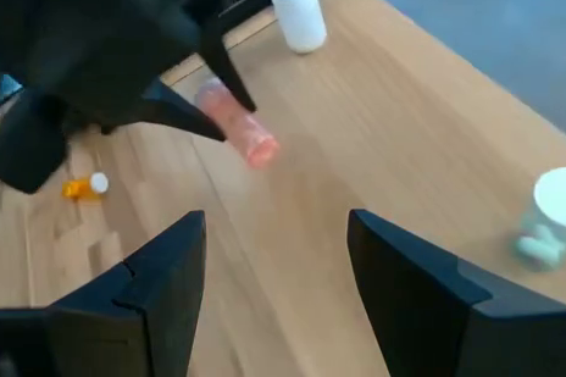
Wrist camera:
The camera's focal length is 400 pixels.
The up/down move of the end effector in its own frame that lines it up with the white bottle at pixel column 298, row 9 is 5.6 cm up.
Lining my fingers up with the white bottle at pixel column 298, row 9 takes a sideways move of 2.7 cm to the right.
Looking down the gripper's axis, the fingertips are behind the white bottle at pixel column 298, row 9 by 21.7 cm.
